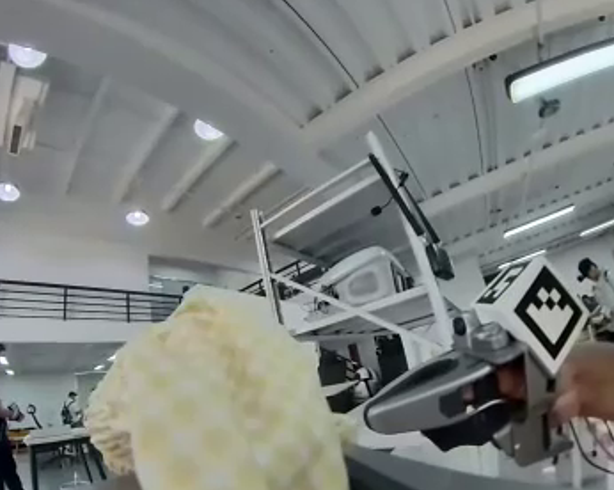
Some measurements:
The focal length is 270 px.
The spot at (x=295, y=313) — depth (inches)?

About 190.4 in from the camera.

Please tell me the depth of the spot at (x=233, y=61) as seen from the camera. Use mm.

The camera is 1421 mm from the spot at (x=233, y=61).

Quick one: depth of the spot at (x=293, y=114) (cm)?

The camera is 188.3 cm from the spot at (x=293, y=114).

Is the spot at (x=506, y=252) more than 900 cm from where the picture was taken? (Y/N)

N

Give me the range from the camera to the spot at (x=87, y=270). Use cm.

I'd say 520.3 cm.

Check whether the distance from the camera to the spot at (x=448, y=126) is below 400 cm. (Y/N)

Y

